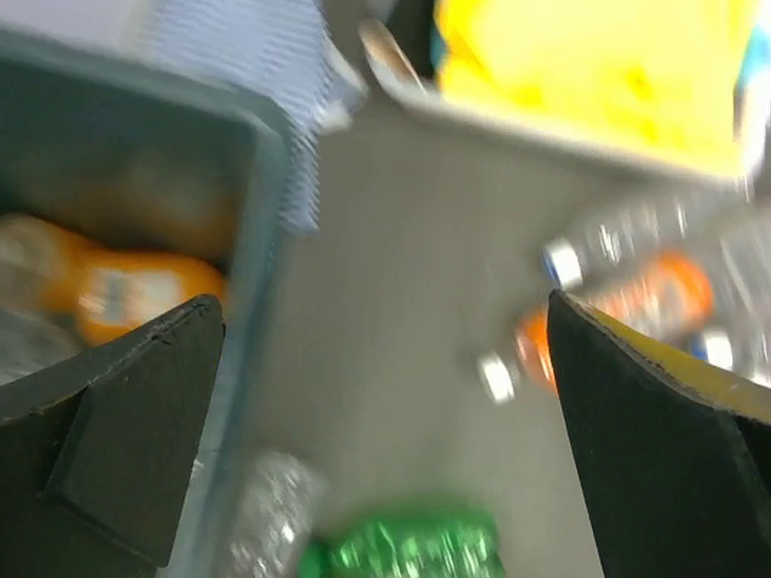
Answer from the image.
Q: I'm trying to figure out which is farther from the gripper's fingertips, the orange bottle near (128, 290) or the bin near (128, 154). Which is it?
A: the orange bottle
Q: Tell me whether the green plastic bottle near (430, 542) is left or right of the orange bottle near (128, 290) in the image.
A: right
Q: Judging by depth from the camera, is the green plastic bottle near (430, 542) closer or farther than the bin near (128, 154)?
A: farther
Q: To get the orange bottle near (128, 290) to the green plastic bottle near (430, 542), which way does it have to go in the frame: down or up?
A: down
